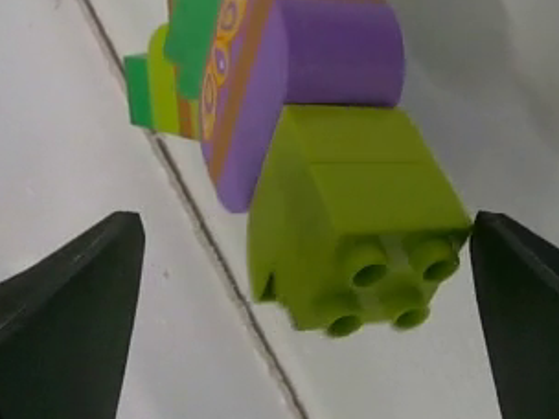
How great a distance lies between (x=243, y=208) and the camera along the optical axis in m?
0.19

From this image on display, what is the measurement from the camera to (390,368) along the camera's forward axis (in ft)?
0.95

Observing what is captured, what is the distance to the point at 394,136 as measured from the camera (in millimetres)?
161

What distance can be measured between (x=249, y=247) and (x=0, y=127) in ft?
1.27

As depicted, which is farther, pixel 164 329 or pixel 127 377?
pixel 127 377

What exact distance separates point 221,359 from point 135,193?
0.325 ft

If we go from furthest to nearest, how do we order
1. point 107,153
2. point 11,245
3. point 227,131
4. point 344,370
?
point 11,245 > point 107,153 > point 344,370 > point 227,131

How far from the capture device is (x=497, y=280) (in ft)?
0.43

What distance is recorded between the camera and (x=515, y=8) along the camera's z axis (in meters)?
0.21

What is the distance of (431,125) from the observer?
9.56 inches

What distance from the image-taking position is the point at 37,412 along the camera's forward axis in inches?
3.92

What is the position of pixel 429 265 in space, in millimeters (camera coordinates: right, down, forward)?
(30, 11, 147)

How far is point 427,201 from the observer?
0.489 feet

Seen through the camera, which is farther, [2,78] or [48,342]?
[2,78]

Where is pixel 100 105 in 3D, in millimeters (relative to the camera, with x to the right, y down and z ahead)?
(-99, -58, 401)

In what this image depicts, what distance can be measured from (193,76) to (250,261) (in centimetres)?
6.7

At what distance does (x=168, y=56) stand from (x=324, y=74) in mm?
87

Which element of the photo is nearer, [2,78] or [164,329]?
[164,329]

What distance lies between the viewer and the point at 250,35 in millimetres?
173

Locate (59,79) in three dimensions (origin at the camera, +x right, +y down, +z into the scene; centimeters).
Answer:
(-13.0, -7.7, 42.9)

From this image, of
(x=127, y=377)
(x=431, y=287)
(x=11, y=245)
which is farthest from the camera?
(x=11, y=245)

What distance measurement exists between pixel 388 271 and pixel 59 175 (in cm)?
35.5

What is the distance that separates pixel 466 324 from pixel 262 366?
124 mm
